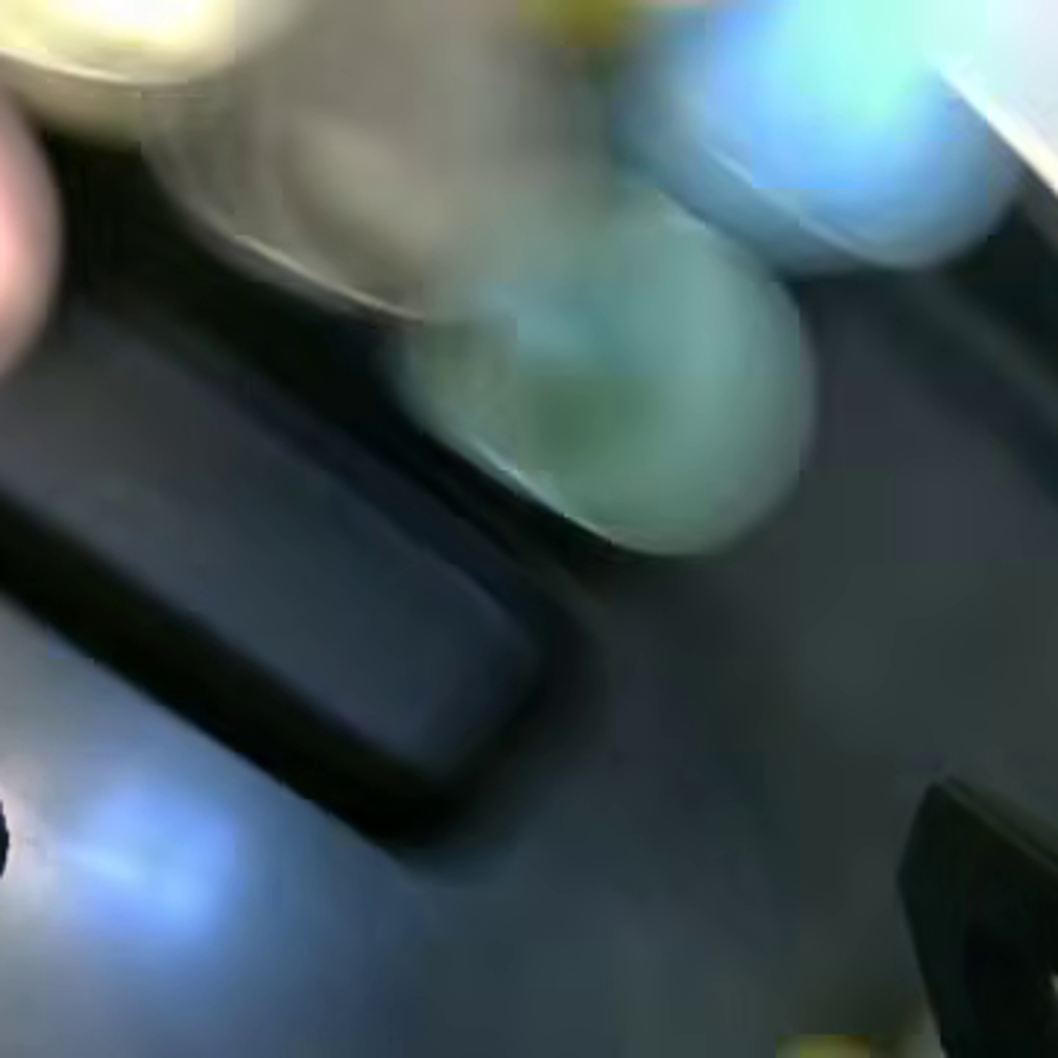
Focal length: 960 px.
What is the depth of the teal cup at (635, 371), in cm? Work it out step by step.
Real size: about 8.2 cm
Edges: (519, 488), (751, 256)
Apparent size = sqrt((751 - 519)^2 + (488 - 256)^2) = 328 px
Distance from the camera = focal length * real size / apparent size = 960 * 8.2 / 328 = 24.0 cm
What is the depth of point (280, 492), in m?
0.29
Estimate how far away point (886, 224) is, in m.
0.25
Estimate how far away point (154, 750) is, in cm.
28.4
